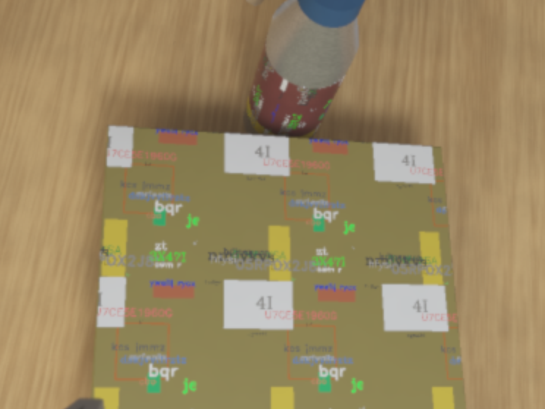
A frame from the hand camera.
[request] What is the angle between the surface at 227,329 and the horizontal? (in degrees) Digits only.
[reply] 0
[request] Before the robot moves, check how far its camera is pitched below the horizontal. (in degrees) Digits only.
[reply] 67
